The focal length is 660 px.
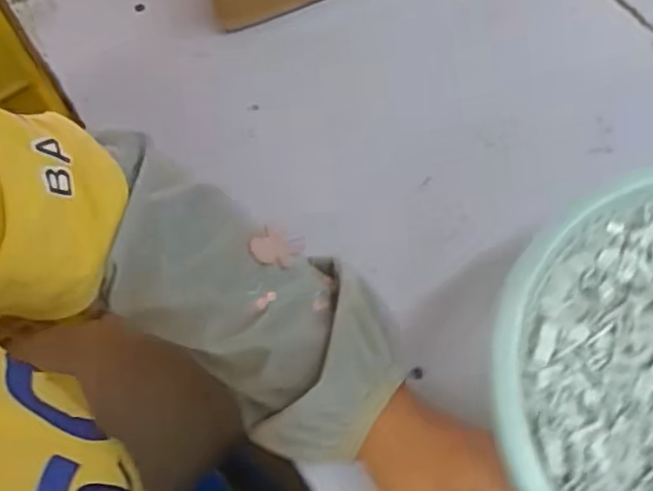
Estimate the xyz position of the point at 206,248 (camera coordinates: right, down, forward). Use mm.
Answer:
(-66, 2, 367)

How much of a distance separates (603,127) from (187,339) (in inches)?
12.91

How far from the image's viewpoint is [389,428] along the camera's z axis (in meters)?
0.356

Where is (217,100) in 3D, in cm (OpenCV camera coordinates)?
(-8.6, -11.5, 52.6)

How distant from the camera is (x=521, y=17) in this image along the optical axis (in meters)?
0.535

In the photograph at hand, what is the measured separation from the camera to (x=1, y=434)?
0.267m

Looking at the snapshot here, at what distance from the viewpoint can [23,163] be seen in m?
0.322

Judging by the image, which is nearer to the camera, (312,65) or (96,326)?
(312,65)

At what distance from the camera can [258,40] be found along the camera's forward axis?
54.8 centimetres

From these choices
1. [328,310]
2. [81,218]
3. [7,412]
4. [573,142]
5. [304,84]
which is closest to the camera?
[7,412]

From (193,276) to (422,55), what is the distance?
0.891 ft

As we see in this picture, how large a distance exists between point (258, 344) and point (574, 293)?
0.174 meters

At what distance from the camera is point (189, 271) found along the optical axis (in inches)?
14.26

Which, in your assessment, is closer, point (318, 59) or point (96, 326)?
point (318, 59)

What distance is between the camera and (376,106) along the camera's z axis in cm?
51.4

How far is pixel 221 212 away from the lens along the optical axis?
38.5 centimetres

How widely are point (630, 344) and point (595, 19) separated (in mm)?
289

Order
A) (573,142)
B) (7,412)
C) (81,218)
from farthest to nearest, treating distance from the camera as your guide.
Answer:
(573,142) → (81,218) → (7,412)

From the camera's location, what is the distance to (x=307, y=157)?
1.681 feet

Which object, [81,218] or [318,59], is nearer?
[81,218]

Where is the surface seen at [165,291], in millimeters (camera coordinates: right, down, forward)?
(-89, 25, 368)

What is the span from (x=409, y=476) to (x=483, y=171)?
0.243 m

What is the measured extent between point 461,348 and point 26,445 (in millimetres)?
251
